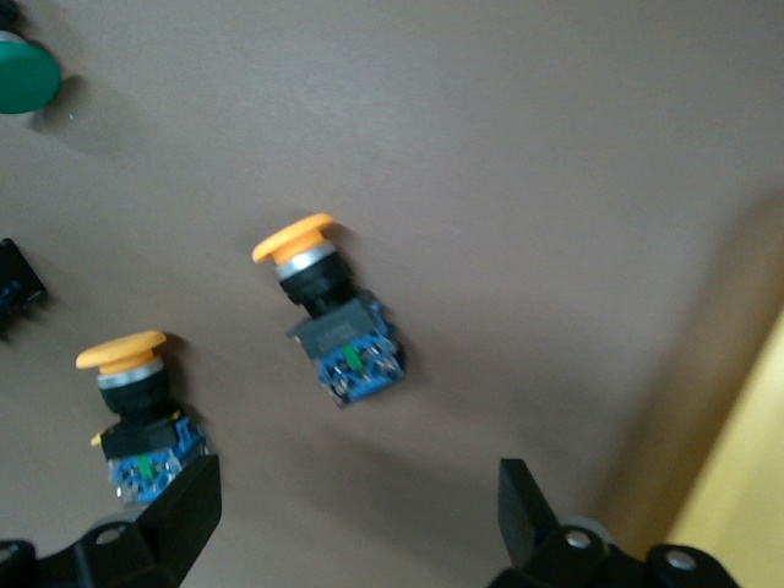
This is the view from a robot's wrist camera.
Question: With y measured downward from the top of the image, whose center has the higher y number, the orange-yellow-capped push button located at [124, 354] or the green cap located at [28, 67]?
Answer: the orange-yellow-capped push button

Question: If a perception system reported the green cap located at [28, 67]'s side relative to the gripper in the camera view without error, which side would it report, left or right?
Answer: left

